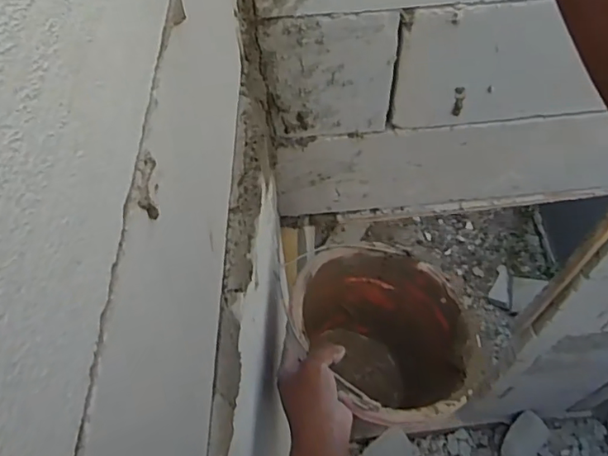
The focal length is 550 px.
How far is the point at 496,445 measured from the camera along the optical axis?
2548 millimetres

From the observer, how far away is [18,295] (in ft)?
0.537

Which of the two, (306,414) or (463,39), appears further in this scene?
(463,39)

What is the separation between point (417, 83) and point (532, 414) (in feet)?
7.569

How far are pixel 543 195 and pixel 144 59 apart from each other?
84.2 centimetres

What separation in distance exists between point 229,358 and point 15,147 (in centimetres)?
29.0

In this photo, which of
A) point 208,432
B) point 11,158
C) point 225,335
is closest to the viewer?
point 11,158

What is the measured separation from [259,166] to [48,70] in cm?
38.8

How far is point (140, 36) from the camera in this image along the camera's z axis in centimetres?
27.7

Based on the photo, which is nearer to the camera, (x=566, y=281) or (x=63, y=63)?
(x=63, y=63)

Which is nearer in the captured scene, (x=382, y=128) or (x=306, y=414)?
(x=306, y=414)

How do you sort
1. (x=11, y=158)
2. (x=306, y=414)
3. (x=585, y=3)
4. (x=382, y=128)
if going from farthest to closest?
(x=382, y=128), (x=306, y=414), (x=585, y=3), (x=11, y=158)

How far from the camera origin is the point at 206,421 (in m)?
0.389

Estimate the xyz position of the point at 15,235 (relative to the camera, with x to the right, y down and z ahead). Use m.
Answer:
(-0.083, 0.002, 0.162)

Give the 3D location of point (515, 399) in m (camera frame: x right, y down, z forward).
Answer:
(0.979, 0.794, 2.512)

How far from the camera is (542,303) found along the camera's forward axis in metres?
1.479

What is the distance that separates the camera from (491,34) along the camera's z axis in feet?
2.045

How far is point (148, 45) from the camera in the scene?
0.941 ft

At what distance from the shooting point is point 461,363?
0.662 m

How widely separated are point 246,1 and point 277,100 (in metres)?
0.147

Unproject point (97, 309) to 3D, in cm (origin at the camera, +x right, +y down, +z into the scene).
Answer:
(-8.0, 3.2, 21.6)

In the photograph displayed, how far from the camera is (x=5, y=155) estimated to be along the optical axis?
0.158 meters

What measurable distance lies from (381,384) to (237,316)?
0.400 metres
